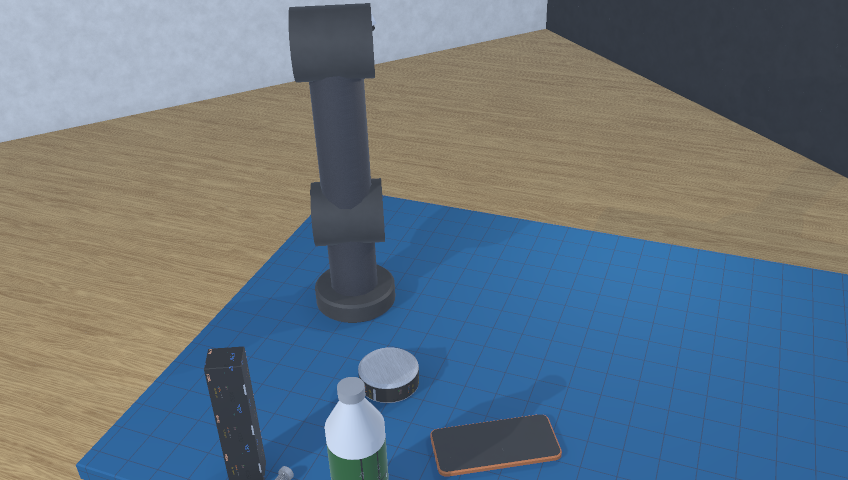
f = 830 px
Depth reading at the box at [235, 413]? Around 0.97 m.
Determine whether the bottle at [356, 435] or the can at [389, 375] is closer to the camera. The bottle.
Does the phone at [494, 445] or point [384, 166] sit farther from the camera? Point [384, 166].
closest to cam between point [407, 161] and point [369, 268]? Point [369, 268].
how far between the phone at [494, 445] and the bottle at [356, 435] Around 0.24 m.
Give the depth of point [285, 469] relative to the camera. Around 1.03 m.
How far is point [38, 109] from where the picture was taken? Around 3.81 m.
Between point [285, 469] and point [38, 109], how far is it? Around 3.33 m.
